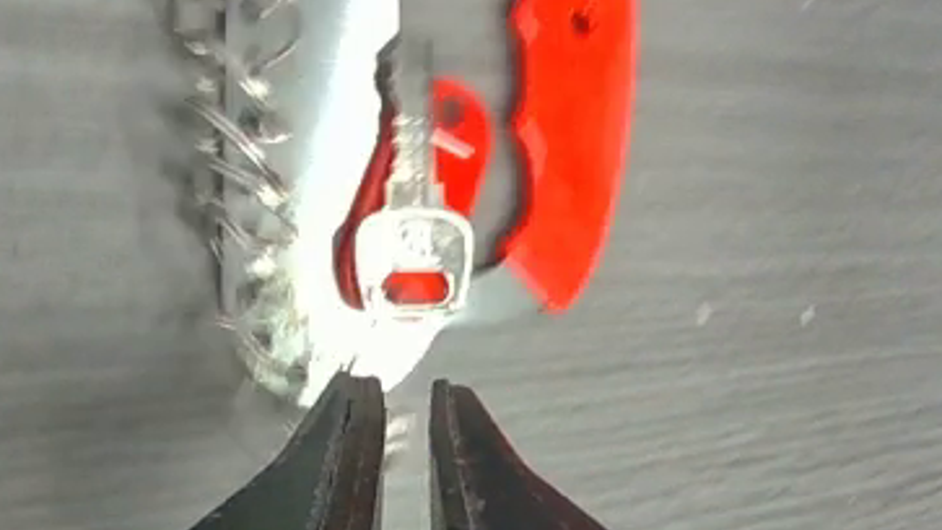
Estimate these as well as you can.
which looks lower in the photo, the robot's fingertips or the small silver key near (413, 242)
the robot's fingertips

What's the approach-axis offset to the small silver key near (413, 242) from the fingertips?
4.4 centimetres

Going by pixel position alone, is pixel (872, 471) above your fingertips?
no

